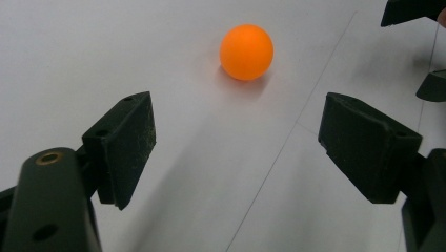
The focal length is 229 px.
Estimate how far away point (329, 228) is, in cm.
14.1
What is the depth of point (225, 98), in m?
0.173
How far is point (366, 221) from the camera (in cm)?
14.8
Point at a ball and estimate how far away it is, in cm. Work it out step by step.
Pixel: (247, 51)
Edges: (242, 80), (250, 24)
Size in pixels = √((250 − 242)² + (80 − 24)²) = 57 px
Actual size ≈ 3.9 cm
Distance = focal length × actual size ÷ size in pixels = 229 × 3.9 ÷ 57 = 15.7 cm
